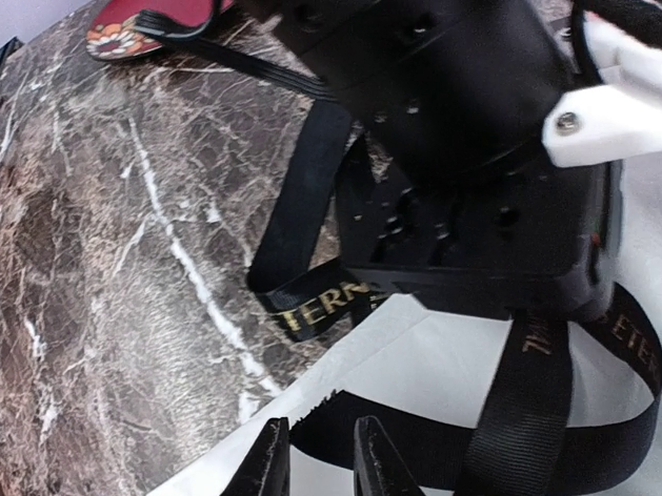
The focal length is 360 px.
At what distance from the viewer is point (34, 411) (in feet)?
0.469

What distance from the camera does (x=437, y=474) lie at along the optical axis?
0.365ft

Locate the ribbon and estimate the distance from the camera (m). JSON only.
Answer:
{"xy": [301, 207], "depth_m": 0.173}

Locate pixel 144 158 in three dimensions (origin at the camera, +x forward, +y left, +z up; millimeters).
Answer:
(192, 112, 54)

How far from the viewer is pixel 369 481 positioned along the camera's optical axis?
7.0 cm

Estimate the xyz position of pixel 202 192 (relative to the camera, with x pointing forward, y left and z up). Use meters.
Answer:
(0.180, 0.067, 0.029)

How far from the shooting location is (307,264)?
163mm

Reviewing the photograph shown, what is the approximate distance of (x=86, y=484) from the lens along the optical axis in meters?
0.129

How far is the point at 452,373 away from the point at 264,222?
0.358 ft

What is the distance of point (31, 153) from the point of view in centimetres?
20.8

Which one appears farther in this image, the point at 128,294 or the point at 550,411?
the point at 128,294

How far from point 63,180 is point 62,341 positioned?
0.358ft

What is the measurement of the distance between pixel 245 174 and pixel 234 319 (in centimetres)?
7.5

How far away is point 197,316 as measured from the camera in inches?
6.23

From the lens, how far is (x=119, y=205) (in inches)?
7.18

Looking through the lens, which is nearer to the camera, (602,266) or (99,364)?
(602,266)

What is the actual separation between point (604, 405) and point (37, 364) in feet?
0.939

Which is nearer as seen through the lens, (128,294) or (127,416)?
(127,416)
